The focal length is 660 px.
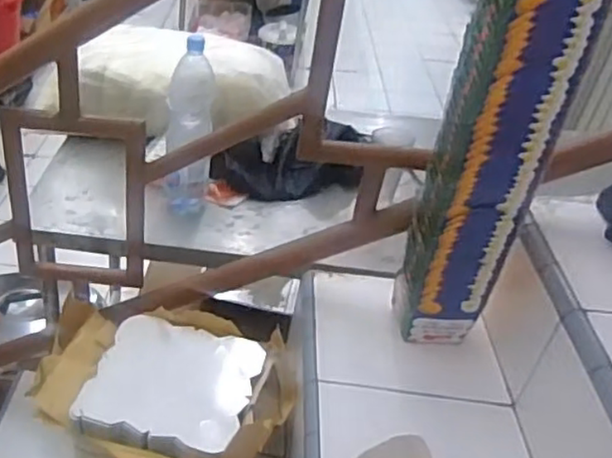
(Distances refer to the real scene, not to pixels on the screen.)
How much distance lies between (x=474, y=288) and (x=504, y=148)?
8.66 inches

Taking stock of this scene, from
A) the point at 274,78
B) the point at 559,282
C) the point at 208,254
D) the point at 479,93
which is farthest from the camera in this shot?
the point at 274,78

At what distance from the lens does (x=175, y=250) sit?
125.4 cm

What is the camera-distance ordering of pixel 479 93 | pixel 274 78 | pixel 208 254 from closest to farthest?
1. pixel 479 93
2. pixel 208 254
3. pixel 274 78

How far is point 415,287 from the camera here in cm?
100.6

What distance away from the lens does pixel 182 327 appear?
1.122m

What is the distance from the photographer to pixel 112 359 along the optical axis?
999 millimetres

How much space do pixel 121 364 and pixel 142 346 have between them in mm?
58

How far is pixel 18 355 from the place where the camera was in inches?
57.09

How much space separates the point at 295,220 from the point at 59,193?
19.25 inches

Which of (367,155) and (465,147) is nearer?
(465,147)

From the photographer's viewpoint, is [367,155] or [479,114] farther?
[367,155]

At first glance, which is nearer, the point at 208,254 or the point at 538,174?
the point at 538,174

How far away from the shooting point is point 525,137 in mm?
877

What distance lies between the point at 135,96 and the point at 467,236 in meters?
0.786

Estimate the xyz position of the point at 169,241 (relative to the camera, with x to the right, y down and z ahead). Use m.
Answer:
(-0.266, 0.024, 1.251)

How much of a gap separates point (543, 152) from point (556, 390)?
0.974 feet

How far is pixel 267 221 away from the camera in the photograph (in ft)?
4.326

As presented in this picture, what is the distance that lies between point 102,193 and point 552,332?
83.0 centimetres

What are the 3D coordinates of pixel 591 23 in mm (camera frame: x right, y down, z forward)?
(281, -209, 808)

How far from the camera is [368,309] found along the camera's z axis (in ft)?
3.611

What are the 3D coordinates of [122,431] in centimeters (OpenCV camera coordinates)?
(-25.9, 29.0, 88.4)

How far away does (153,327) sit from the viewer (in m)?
1.081
